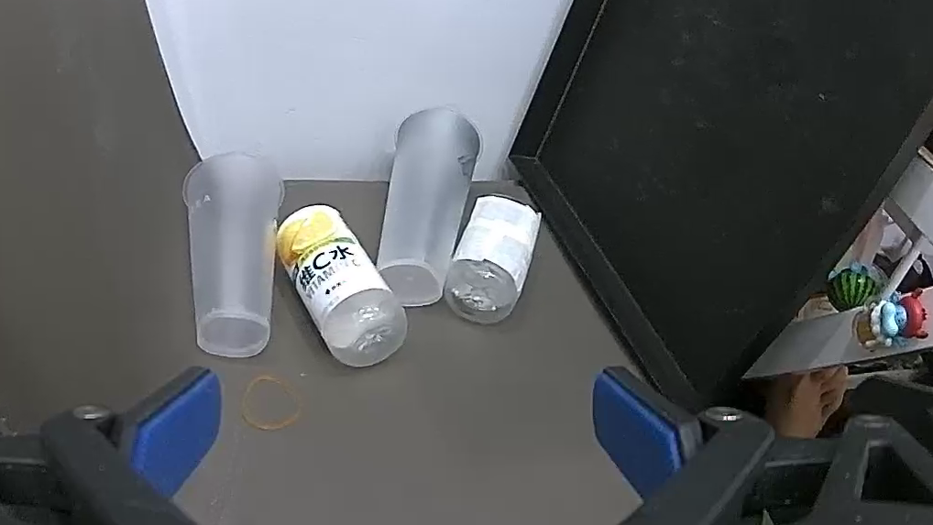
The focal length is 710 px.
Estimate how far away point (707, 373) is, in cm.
48.5
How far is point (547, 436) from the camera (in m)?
0.478
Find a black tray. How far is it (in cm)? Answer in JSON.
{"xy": [766, 115], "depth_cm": 43.5}
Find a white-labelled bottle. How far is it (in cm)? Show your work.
Location: (491, 259)
Edges: (471, 322), (511, 198)
Apparent size = √((511 - 471)² + (322 - 198)²) = 130 px
Real size ≈ 10.4 cm
Distance from the camera = focal length × real size / apparent size = 710 × 10.4 / 130 = 56.8 cm
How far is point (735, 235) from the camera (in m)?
0.464
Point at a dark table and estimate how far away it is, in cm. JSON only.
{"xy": [464, 428], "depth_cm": 47.2}
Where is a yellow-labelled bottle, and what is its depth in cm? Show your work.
Location: (337, 281)
Edges: (295, 212), (383, 360)
Apparent size = √((383 - 295)² + (360 - 212)²) = 172 px
Real size ≈ 12.8 cm
Distance from the camera = focal length × real size / apparent size = 710 × 12.8 / 172 = 52.8 cm
